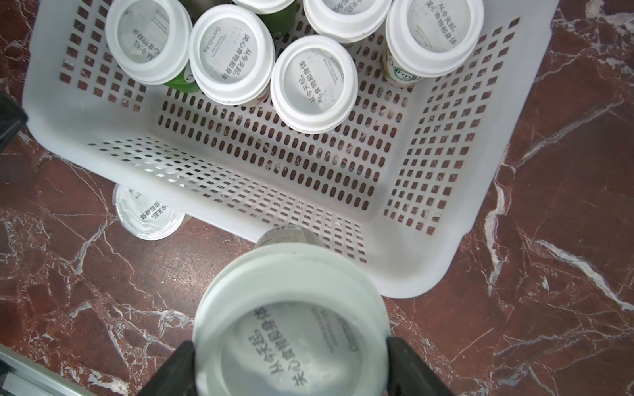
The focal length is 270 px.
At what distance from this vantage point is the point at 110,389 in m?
0.309

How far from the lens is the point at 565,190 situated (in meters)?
0.310

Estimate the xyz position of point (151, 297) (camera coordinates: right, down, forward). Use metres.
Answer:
(-0.200, 0.112, 0.306)

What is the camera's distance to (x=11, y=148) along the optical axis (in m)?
0.294

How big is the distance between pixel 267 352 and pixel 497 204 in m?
0.310

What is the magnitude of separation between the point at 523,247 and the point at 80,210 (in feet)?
1.679

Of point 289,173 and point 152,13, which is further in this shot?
point 289,173

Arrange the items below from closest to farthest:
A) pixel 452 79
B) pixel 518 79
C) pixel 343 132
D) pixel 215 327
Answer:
pixel 215 327 → pixel 518 79 → pixel 452 79 → pixel 343 132

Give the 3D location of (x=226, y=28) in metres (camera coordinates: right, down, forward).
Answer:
(-0.076, -0.132, 0.217)

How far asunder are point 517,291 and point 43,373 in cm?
57.2

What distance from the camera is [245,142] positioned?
29.3 cm

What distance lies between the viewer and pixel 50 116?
196 mm

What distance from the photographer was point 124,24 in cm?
21.4

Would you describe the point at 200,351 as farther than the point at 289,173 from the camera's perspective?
No

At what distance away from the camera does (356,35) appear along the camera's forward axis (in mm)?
221

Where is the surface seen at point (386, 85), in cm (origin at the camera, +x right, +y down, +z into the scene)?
(7.3, -11.2, 29.4)

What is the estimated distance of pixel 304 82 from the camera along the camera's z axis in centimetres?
22.3

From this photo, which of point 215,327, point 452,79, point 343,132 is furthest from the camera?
point 343,132

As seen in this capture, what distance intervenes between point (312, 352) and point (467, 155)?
18.3cm

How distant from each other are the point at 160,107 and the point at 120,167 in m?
0.122

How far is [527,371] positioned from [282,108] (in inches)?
14.79

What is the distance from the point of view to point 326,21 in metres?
0.215

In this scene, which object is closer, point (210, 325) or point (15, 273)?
point (210, 325)
